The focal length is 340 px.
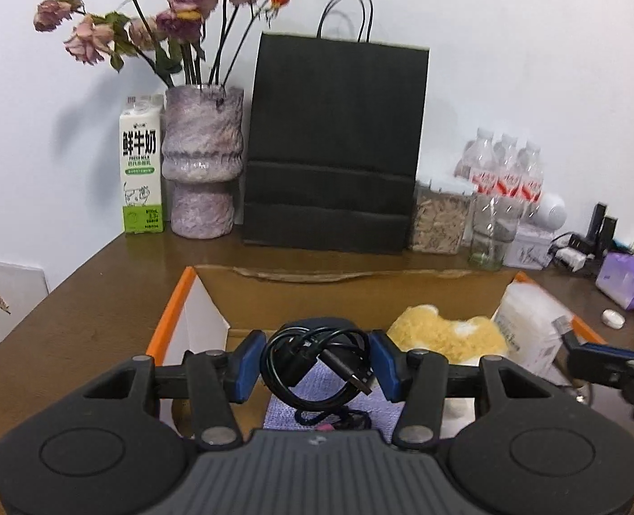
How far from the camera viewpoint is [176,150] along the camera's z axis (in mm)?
457

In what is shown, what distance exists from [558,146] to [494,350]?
0.625 m

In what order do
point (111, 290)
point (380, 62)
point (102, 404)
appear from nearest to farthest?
point (102, 404) < point (111, 290) < point (380, 62)

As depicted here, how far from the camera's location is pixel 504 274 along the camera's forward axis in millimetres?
320

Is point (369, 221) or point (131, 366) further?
point (369, 221)

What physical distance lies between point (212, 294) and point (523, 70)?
706mm

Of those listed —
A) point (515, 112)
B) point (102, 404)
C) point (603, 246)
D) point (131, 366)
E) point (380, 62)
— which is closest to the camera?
point (102, 404)

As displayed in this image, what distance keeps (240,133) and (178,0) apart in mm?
242

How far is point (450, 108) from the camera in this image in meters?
0.557

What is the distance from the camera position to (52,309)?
0.298 metres

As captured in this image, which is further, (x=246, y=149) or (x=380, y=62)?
(x=246, y=149)

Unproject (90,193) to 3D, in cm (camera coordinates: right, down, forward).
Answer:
(-49.3, -13.9, 60.1)

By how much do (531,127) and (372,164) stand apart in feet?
1.318

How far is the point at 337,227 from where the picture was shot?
52.0 cm

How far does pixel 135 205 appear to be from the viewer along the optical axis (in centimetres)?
51.2

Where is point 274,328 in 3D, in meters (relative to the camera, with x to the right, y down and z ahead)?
(-0.039, 0.066, 0.308)

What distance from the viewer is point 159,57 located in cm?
39.8

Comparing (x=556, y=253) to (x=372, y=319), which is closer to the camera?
(x=372, y=319)

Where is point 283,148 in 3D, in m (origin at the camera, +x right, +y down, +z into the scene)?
(-0.049, -0.162, 0.480)

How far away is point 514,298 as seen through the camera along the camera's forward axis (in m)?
0.249

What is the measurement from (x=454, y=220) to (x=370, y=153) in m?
0.184

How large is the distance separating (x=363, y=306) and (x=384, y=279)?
3.2 centimetres

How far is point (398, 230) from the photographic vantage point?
522 mm
